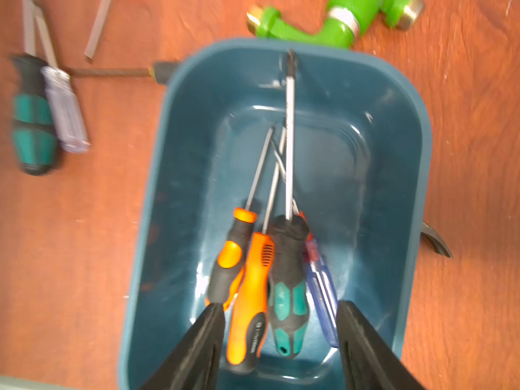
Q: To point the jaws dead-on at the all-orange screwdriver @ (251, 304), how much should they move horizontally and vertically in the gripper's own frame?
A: Left 0.025 metres, down 0.050 metres.
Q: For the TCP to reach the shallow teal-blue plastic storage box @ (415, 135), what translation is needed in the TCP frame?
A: Right 0.076 metres, up 0.059 metres, forward 0.069 metres.
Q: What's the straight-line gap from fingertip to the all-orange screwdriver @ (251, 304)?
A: Approximately 0.072 metres.
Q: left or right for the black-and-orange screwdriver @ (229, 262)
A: Left.
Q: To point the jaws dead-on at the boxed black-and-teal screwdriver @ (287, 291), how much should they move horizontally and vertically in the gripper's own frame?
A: Right 0.001 metres, down 0.042 metres.
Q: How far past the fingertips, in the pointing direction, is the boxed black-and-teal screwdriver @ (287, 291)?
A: Approximately 0.050 metres.
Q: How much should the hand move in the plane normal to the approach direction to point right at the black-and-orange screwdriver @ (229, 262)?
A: Left 0.045 metres, down 0.034 metres.
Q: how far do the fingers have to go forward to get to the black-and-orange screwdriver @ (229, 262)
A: Approximately 0.067 metres.
